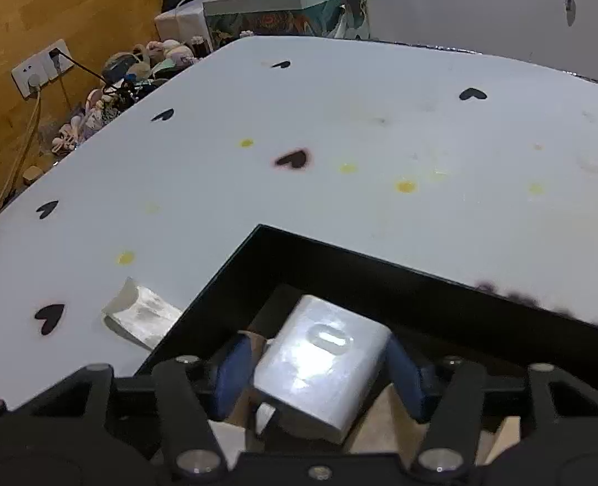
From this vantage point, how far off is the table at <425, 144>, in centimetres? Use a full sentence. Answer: The estimated depth of the table at <425, 144> from the camera is 32.7 cm.
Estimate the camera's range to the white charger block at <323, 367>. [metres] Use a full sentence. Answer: The white charger block at <323, 367> has a depth from the camera of 0.160 m.
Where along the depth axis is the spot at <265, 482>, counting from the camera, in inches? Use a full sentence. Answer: Measured from the camera, the spot at <265, 482> is 2.0 in away.
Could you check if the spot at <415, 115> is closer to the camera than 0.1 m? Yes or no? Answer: no
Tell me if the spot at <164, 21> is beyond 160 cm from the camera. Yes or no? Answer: no
